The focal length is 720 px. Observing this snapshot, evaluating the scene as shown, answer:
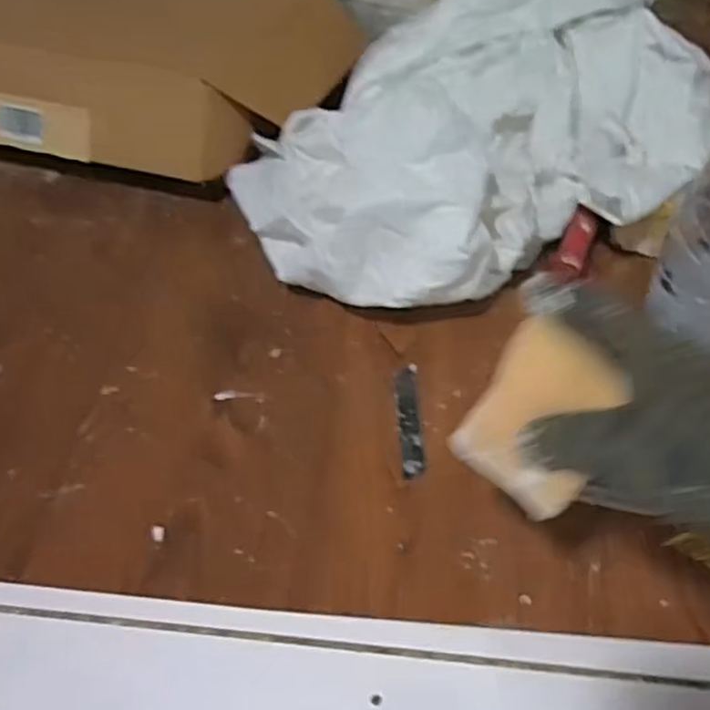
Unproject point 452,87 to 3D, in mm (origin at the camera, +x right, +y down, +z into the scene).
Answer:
(88, -235, 656)

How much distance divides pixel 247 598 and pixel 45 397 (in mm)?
243

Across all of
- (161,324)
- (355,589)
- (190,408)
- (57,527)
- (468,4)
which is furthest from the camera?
(468,4)

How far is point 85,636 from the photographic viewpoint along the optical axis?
359 mm

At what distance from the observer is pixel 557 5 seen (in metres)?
0.696

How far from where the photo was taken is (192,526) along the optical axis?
469 millimetres

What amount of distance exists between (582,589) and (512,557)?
0.151 ft

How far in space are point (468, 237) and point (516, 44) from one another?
275 millimetres

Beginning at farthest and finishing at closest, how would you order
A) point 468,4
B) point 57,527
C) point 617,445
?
1. point 468,4
2. point 57,527
3. point 617,445

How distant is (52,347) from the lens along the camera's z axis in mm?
602

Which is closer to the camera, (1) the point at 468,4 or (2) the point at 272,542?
(2) the point at 272,542

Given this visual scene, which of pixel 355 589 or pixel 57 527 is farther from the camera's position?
pixel 57 527

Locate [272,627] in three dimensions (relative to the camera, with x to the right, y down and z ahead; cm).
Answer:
(-4.2, 13.9, 35.8)

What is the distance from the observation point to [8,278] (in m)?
0.672

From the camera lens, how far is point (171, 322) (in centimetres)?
60.7

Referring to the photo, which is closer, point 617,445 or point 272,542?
point 617,445

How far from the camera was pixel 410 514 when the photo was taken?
462 mm

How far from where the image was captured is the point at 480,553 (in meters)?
0.437

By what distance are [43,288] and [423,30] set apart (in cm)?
41.1

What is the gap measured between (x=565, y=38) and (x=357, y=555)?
0.517 metres

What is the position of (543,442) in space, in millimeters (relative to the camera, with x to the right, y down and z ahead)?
(87, 41, 324)

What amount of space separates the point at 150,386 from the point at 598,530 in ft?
1.125

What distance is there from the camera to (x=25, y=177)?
772 mm
